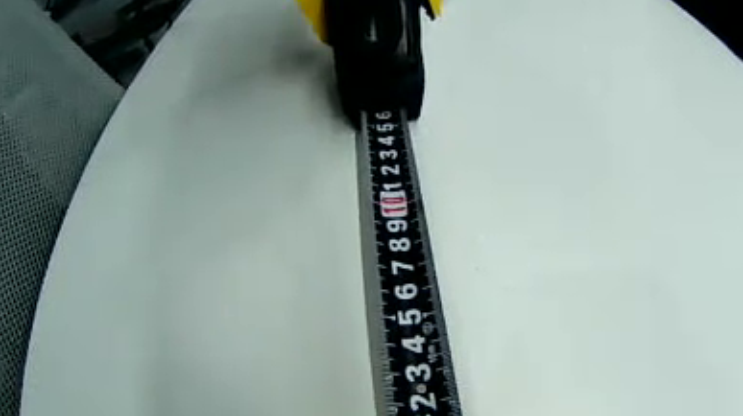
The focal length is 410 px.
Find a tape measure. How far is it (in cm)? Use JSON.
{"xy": [415, 372], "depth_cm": 13.1}
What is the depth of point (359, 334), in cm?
14.8
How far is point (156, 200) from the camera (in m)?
0.187
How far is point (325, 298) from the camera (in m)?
0.156
